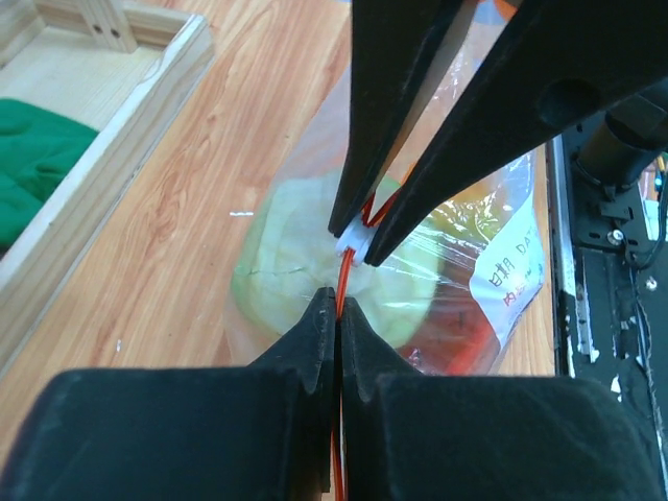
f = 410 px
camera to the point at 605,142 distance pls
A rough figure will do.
The point at 605,142 sits about 380 millimeters away.

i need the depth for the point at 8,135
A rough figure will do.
About 406 millimeters.

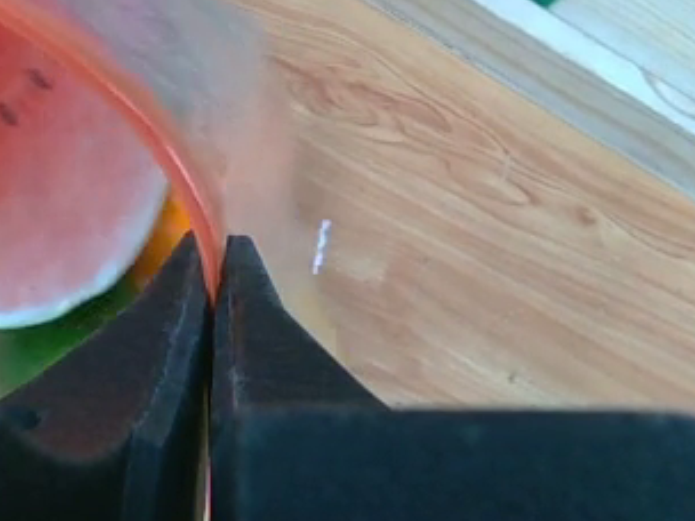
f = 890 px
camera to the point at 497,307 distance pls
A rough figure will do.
The point at 497,307 sits about 435 millimeters away.

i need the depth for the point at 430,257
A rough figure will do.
About 430 millimeters.

